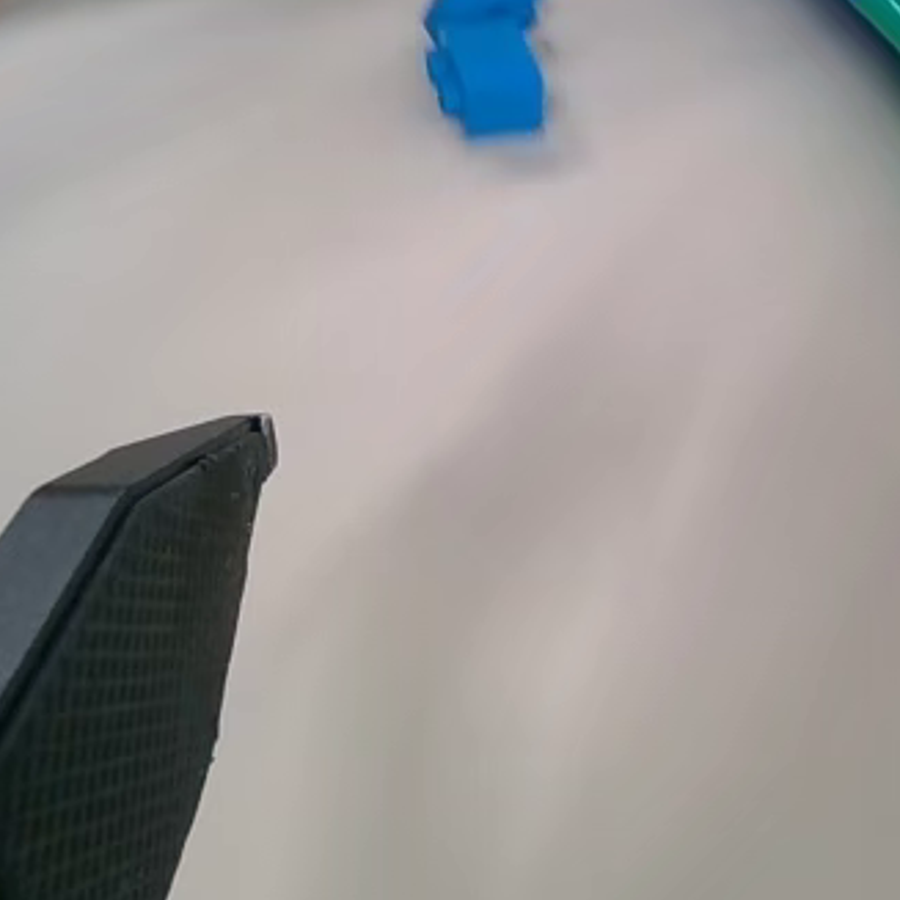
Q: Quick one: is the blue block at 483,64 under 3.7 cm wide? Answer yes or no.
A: yes
